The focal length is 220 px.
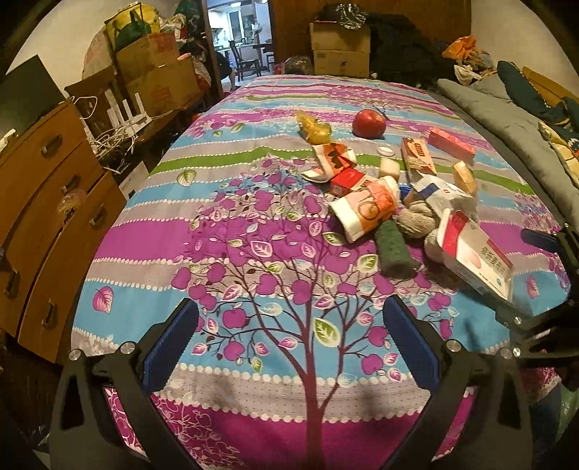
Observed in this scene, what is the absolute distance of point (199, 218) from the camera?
0.291m

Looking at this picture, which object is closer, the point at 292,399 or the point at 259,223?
the point at 292,399

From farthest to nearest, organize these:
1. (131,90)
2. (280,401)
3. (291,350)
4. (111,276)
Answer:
1. (131,90)
2. (111,276)
3. (291,350)
4. (280,401)

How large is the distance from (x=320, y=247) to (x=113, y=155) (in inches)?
44.26

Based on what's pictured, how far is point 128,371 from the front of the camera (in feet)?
0.159

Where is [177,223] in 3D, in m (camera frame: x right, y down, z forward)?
(-0.164, -0.022, 0.289)

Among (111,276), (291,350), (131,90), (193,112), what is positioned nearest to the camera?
(291,350)

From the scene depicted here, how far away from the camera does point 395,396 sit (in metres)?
0.132

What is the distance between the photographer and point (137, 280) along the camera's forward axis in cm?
22.4

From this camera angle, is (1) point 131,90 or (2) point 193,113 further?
(2) point 193,113

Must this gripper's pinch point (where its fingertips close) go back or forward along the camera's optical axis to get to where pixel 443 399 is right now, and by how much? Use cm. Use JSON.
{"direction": "back", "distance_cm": 9.1}

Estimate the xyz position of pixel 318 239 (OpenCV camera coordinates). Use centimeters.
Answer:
(3.1, 0.0, 25.2)

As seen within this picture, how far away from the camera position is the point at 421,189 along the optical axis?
234 millimetres

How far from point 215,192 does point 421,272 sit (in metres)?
0.305

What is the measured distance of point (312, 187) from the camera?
316mm

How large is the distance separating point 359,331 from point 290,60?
6.160 feet

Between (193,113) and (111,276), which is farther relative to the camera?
(193,113)

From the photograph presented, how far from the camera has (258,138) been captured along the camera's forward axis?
1.440 ft

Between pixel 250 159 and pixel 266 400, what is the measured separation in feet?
1.198

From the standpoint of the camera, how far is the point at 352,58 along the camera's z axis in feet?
3.833

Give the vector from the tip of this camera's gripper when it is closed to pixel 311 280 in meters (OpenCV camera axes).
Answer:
(0.020, 0.006, 0.085)

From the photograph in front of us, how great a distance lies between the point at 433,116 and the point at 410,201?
635mm

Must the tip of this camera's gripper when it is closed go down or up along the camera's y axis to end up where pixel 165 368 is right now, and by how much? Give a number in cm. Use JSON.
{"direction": "down", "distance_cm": 1.7}

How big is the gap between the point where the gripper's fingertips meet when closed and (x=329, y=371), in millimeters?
83

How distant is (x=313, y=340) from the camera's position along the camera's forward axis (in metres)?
0.177

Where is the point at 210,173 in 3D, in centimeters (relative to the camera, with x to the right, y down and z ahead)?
(-14.5, -11.7, 36.5)

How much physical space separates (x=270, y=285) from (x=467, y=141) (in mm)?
733
